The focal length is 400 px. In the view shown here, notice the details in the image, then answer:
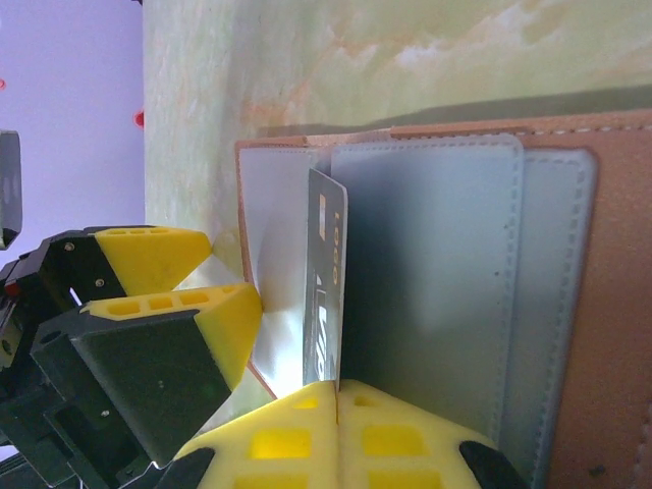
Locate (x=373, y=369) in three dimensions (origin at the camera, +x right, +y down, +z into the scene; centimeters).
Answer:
(1.2, 3.4, 10.7)

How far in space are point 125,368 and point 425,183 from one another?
0.109 m

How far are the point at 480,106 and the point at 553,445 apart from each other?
62mm

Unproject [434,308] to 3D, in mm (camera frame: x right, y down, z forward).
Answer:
(23, 14, 86)

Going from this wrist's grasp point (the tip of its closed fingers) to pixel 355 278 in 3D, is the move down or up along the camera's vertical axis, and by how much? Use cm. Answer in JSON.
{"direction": "up", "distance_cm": 2.7}

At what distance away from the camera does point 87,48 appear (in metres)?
0.543

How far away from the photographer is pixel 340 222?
3.60 inches

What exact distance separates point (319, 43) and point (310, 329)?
93 millimetres

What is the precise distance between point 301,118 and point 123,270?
0.483 feet

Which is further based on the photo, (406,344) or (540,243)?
(406,344)

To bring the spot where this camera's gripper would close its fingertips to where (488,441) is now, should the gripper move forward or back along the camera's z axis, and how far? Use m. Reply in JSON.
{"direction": "back", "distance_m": 0.030}

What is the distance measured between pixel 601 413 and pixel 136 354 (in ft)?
0.405

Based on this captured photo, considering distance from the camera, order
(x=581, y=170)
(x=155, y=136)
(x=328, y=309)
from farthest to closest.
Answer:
(x=155, y=136), (x=328, y=309), (x=581, y=170)

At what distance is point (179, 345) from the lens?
132 mm

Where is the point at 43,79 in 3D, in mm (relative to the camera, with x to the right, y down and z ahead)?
(-383, -221, 525)

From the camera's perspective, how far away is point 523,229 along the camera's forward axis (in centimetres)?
6.8

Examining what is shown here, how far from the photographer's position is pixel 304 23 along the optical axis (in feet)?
0.451

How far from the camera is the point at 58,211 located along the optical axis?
55.8 centimetres

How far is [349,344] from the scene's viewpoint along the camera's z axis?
0.382ft

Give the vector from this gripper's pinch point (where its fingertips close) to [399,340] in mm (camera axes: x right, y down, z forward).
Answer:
(16, -13, 4)

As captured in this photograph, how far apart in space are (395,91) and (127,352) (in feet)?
0.367

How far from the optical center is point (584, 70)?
2.37 inches

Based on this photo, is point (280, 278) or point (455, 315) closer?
point (455, 315)

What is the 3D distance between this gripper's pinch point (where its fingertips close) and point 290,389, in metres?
0.066

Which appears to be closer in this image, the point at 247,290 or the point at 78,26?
the point at 247,290

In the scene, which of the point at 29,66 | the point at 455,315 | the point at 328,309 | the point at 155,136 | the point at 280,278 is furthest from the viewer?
the point at 29,66

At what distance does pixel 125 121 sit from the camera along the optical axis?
58.2cm
